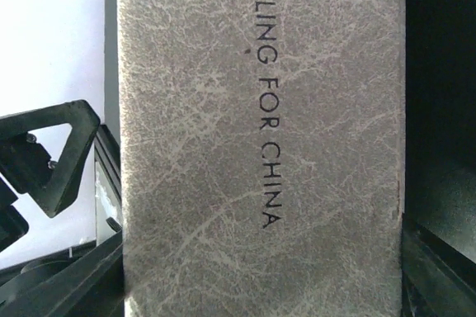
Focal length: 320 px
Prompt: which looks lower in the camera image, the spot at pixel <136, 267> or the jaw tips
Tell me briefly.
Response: In the camera image, the spot at pixel <136, 267> appears lower than the jaw tips.

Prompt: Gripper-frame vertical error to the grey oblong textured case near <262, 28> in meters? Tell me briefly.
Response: 0.059 metres up relative to the gripper axis.

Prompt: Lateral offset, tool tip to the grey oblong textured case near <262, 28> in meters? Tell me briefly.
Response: 0.002 metres to the left.

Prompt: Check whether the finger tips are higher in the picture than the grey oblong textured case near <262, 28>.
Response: No.

